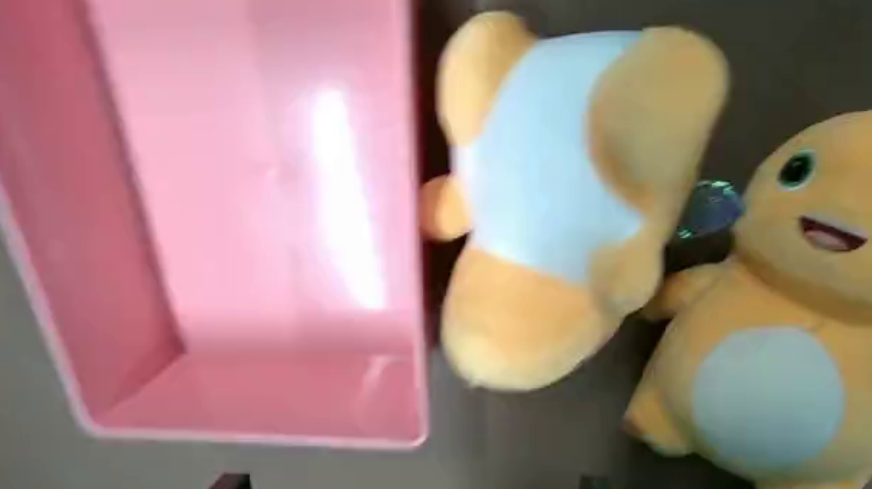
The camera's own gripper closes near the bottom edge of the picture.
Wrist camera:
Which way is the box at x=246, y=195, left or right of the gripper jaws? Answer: left
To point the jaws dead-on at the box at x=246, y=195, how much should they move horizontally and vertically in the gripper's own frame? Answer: left: 14.2 centimetres, then up: 9.7 centimetres
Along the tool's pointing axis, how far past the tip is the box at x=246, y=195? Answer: 25.9 centimetres
